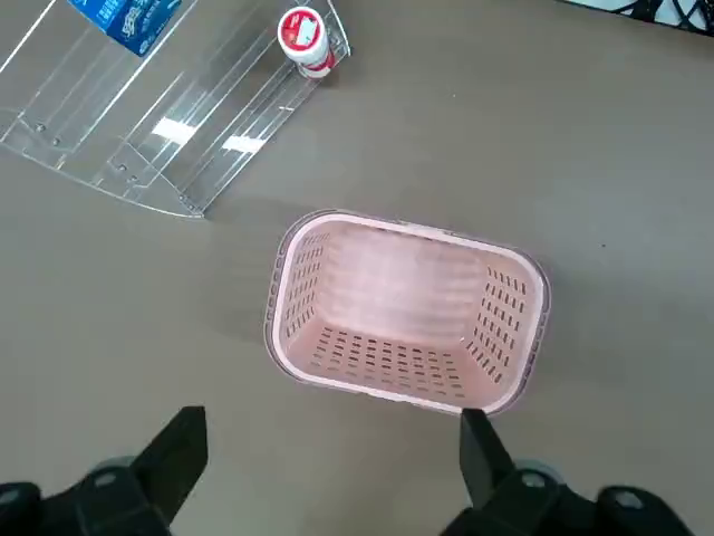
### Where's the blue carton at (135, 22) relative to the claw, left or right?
left

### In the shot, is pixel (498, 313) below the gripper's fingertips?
no

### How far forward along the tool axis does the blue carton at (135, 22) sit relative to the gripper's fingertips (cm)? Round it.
roughly 26 centimeters

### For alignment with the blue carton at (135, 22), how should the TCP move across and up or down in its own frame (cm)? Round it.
20 centimeters to the left, then 24 centimeters up

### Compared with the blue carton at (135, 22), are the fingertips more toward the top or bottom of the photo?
bottom

